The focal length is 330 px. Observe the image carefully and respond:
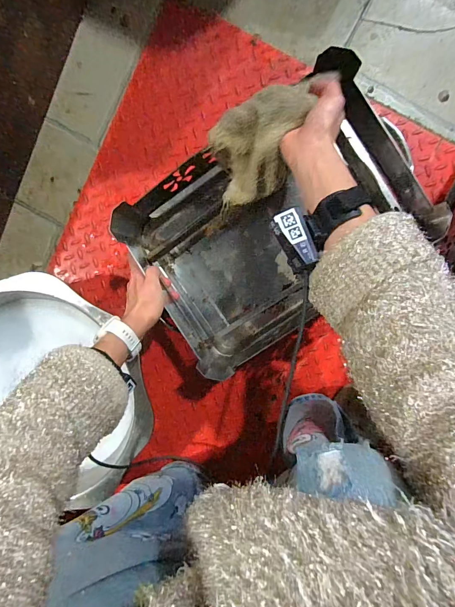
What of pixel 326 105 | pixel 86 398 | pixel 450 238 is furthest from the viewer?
pixel 450 238

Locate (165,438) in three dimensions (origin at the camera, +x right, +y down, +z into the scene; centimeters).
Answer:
(-11.5, 25.0, 61.0)

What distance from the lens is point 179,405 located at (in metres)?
0.61

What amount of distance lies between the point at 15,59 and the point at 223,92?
12.06 inches

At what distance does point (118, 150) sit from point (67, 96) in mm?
120

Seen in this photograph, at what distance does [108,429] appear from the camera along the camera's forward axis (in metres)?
0.38

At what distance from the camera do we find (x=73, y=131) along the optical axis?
1.898 feet

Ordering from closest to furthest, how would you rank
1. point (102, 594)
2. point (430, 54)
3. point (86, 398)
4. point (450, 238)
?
point (102, 594) → point (86, 398) → point (450, 238) → point (430, 54)

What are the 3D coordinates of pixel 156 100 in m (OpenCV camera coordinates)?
(-0.117, -0.333, 0.564)

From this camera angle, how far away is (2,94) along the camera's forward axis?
1.622 ft

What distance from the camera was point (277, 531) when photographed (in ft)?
0.60

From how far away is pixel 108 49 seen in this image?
55.6cm

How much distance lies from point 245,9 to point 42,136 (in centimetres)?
39.3

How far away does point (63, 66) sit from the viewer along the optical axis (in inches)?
22.24

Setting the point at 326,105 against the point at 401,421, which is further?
the point at 326,105

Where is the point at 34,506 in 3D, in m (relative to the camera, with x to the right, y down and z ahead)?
(-0.158, 0.166, 0.268)

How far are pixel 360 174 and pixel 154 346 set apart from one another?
1.498ft

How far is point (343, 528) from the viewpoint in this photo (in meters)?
0.16

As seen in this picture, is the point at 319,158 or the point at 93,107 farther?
the point at 93,107

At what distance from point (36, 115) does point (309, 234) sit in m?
0.51

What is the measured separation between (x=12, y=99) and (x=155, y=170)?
0.22 meters

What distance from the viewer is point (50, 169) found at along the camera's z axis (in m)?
0.59
